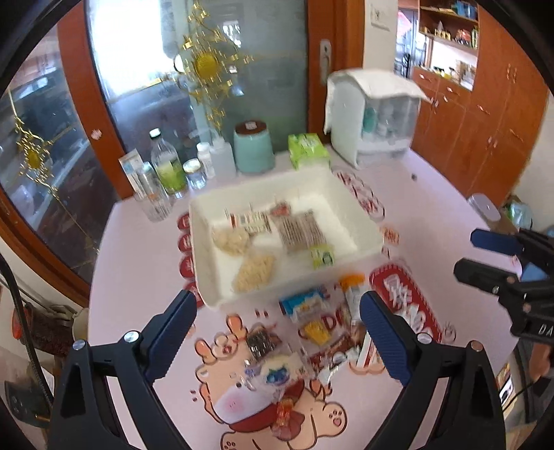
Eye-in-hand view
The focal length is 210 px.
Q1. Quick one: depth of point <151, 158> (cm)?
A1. 46.6 cm

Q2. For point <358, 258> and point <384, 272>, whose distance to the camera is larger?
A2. Point <384, 272>

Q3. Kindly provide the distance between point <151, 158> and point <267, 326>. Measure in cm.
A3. 49.0 cm

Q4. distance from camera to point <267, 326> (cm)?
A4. 33.9 cm

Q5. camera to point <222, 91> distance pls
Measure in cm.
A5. 48.5 cm

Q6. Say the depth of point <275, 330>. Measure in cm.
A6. 33.4 cm

